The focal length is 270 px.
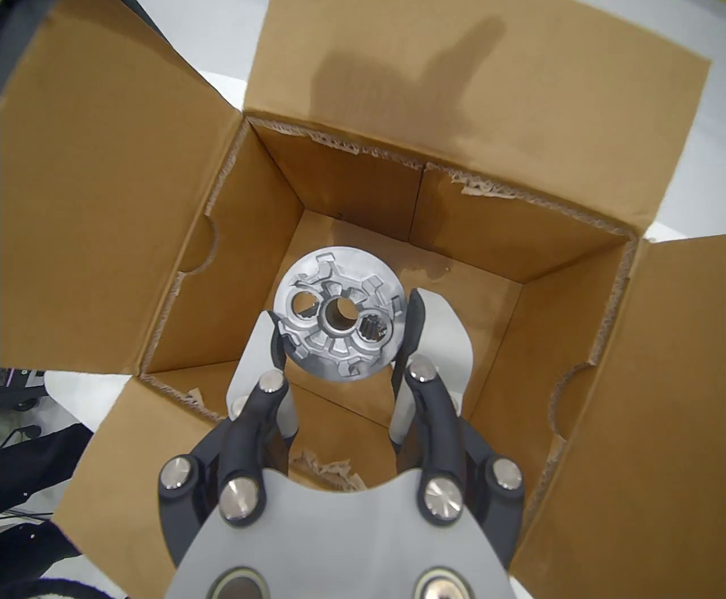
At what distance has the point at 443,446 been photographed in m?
0.07

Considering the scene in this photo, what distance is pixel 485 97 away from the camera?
166 mm

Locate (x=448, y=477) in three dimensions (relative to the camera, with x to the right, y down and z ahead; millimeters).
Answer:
(22, 40, 60)

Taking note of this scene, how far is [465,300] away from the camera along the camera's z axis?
12.47 inches

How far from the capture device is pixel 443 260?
32.4 centimetres

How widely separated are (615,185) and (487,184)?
0.252 ft

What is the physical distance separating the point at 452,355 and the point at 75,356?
24.1 cm

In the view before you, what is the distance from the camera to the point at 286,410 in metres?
0.09

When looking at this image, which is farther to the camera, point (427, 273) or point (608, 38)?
point (427, 273)

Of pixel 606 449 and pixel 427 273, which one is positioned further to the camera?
pixel 427 273

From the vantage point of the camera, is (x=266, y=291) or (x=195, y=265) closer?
(x=195, y=265)

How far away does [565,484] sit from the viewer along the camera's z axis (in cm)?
15.7

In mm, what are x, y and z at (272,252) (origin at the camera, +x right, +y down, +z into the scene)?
(-95, -54, 326)

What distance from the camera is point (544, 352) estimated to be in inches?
8.61

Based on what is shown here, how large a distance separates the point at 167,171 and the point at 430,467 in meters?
0.23

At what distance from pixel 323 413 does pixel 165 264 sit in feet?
0.67

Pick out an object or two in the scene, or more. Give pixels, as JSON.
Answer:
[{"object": "grey metal disc", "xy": [340, 309]}]

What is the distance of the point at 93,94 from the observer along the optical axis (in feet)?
0.46
